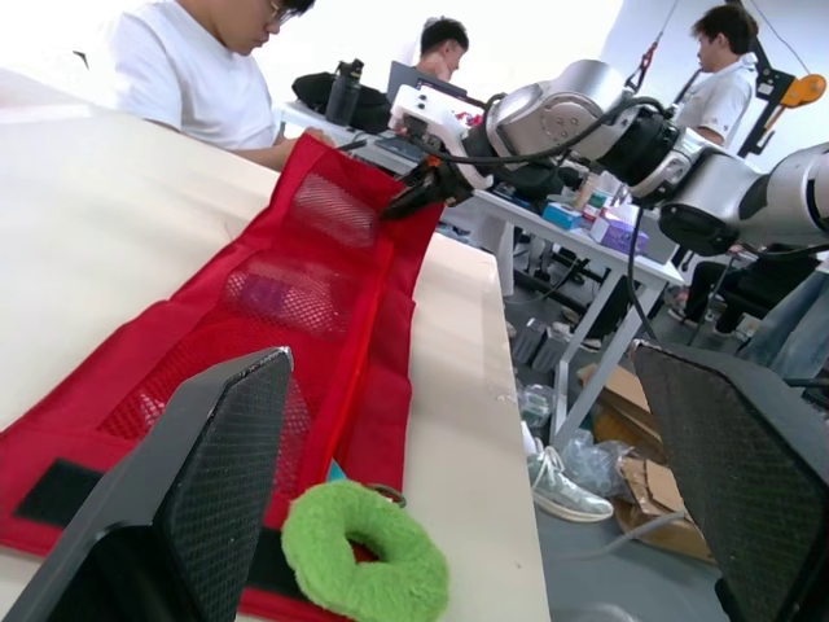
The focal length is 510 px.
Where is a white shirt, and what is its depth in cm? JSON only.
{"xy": [159, 70], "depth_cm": 86.0}
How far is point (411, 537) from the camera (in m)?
0.23
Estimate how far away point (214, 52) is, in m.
0.97
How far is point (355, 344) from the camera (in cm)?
36.9
